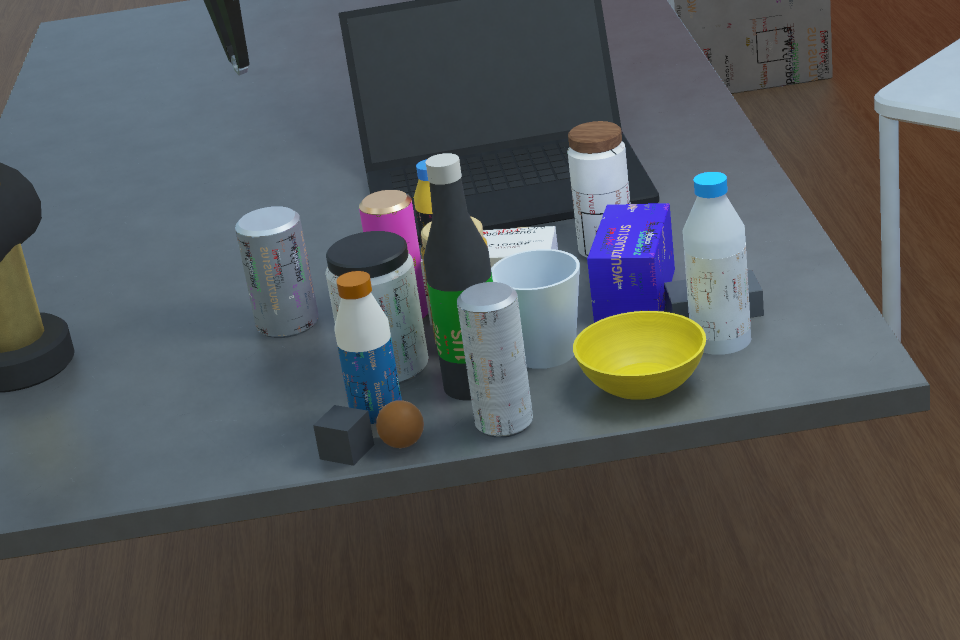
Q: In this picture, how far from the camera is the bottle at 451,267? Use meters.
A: 1.54
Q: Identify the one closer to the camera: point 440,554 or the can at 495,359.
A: can at 495,359
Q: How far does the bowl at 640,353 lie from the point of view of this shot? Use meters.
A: 1.62
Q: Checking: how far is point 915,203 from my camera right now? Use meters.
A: 3.27
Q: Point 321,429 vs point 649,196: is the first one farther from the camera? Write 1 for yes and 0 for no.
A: 0
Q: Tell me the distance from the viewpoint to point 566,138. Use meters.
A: 2.12
